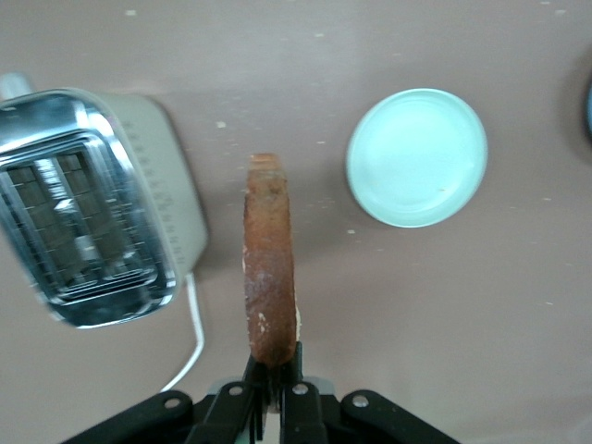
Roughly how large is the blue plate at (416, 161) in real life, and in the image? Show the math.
Actual size ≈ 20.3 cm
Edges: (347, 158), (486, 158)
Size in the image = 486 - 347 = 139 px
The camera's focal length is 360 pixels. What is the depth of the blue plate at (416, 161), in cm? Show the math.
Depth = focal length × actual size / size in the image = 360 × 20.3 / 139 = 52.6 cm
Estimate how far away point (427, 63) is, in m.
0.494
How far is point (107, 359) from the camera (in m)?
0.628
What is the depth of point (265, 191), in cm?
14.4
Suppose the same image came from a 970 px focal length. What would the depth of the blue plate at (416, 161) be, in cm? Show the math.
Depth = focal length × actual size / size in the image = 970 × 20.3 / 139 = 141.7 cm
